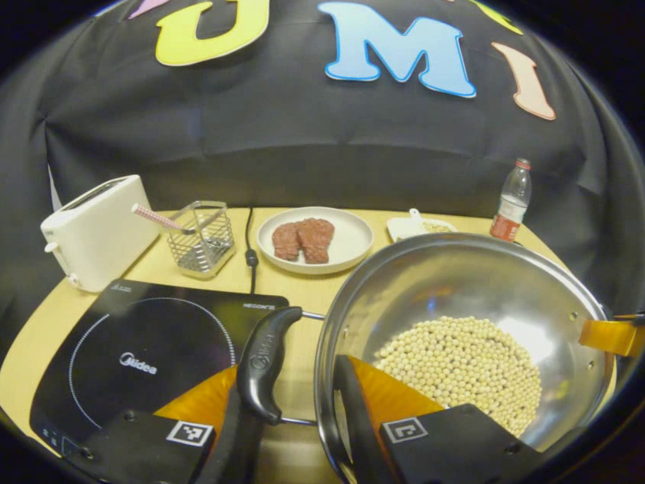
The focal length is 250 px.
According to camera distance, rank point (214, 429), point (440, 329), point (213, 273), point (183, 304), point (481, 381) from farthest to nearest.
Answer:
point (213, 273) → point (183, 304) → point (440, 329) → point (481, 381) → point (214, 429)

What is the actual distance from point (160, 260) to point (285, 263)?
0.263 meters

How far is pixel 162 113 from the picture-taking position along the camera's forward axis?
412 mm

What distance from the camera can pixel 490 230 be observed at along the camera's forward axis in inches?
17.09

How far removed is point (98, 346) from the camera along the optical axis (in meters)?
0.163

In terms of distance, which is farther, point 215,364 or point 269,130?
point 269,130

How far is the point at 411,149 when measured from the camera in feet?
1.610

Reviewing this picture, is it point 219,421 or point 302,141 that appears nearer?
point 219,421

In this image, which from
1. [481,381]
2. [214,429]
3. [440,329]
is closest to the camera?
[214,429]

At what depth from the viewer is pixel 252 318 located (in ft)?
0.778

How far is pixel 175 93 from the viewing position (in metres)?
0.388

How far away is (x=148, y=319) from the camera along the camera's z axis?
0.701 feet

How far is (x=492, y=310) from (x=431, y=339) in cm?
8.8

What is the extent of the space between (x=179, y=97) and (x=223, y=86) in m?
0.113

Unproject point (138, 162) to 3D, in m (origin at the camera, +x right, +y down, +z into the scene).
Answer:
(-0.467, -0.248, 0.476)

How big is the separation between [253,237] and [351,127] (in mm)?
333

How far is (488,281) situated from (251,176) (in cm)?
51.2

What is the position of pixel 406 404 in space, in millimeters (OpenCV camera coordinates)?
(37, 74, 76)

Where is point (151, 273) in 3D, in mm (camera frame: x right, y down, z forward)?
(-315, 64, 372)

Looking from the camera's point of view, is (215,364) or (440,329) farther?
(440,329)

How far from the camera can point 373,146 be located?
0.487 meters

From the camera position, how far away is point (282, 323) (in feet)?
0.424

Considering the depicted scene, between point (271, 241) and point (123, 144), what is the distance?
0.513m
